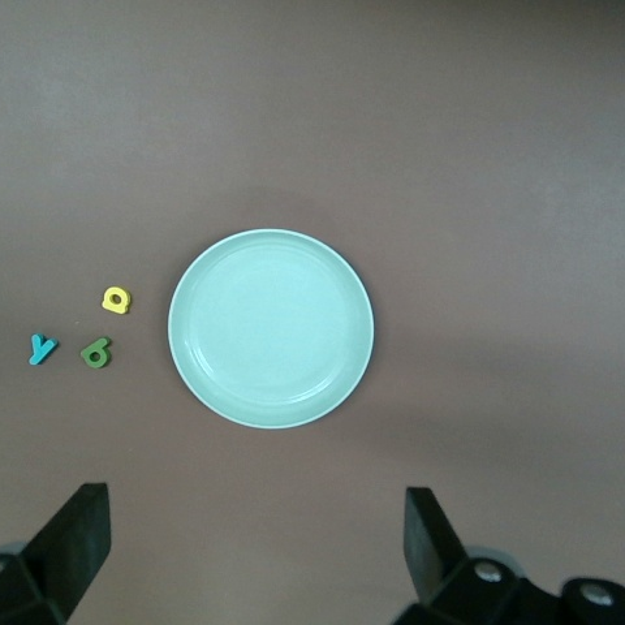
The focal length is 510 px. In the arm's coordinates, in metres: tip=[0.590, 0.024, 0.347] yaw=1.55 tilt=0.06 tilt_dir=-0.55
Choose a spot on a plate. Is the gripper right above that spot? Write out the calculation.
Plate: at (270, 324)
Where the gripper would land: (291, 315)
Error right in the picture ≈ -0.022 m
Error up in the picture ≈ -0.008 m
Picture right, in the arm's axes = (cos(yaw), sin(yaw)) = (cos(1.55), sin(1.55)) = (0.021, 1.000)
Picture up, in the arm's axes = (-sin(yaw), cos(yaw)) = (-1.000, 0.021)
Move = error right × picture right + error up × picture up = -0.022 × (0.021, 1.000) + (-0.008) × (-1.000, 0.021) = (0.008, -0.022) m
Goal = tip + move = (0.590, 0.024) + (0.008, -0.022) = (0.598, 0.002) m
Length of the move = √(0.008² + (-0.022)²) = 0.023 m
Lined up (within 0.02 m)? 0.023 ≥ 0.02, so no
